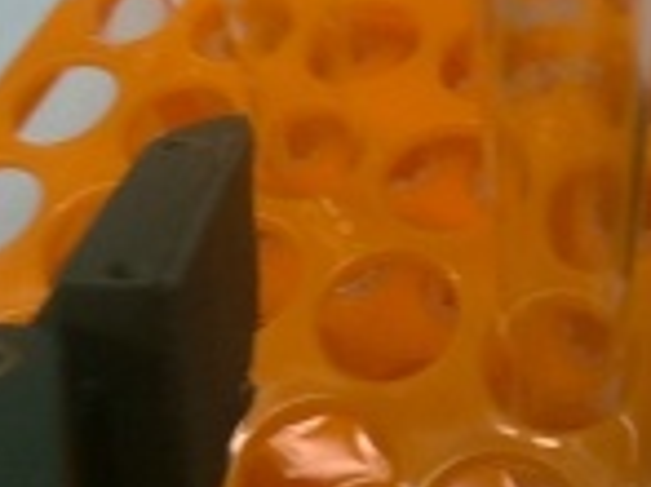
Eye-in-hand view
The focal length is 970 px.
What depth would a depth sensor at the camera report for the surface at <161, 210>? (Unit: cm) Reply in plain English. I'd say 8.2cm.
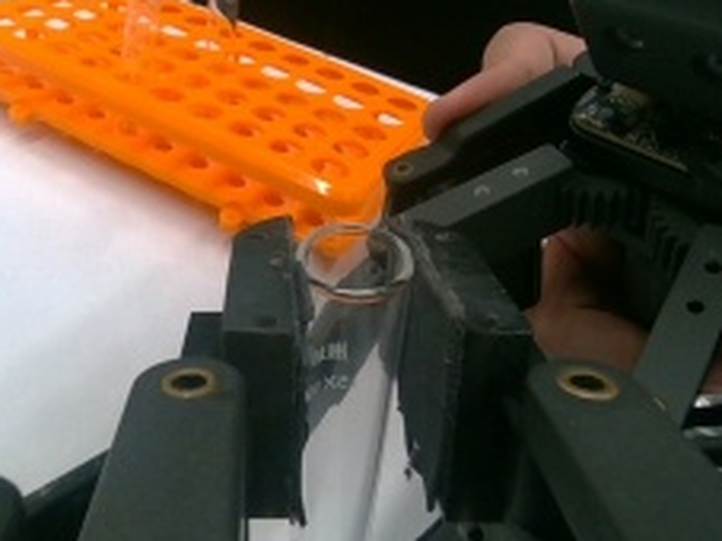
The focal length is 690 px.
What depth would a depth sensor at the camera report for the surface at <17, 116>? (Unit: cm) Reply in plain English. I'd say 34.1cm.
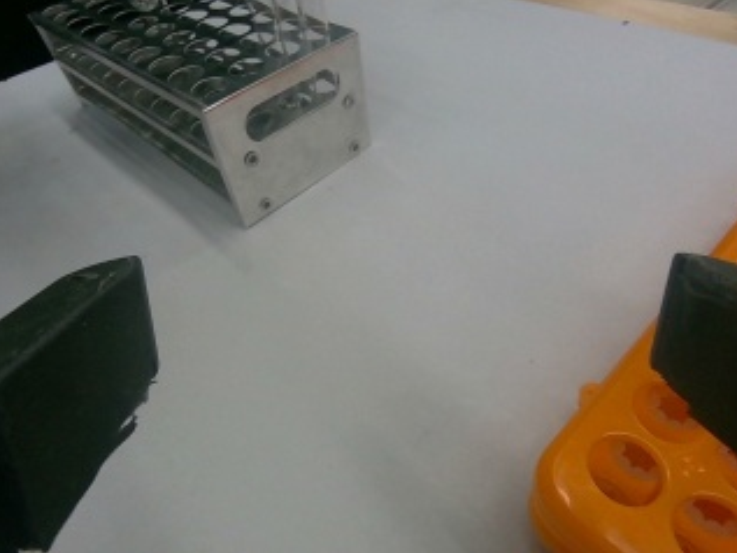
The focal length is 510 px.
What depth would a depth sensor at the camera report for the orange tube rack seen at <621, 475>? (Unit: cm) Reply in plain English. I'd say 13.2cm.
